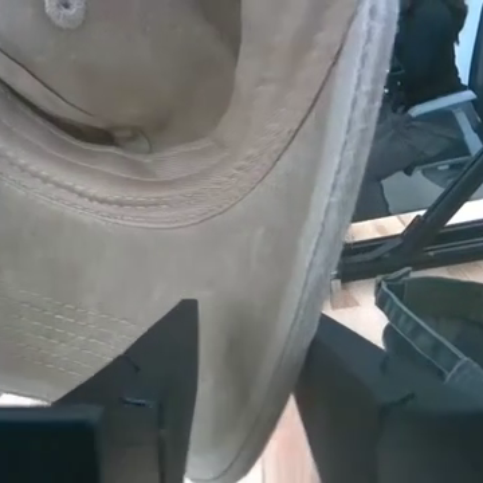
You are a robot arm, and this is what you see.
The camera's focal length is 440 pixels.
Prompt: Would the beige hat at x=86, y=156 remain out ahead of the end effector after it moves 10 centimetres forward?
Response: No.

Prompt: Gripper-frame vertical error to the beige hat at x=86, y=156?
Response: 34 millimetres up.

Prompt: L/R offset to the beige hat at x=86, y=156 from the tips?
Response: 50 millimetres to the left.

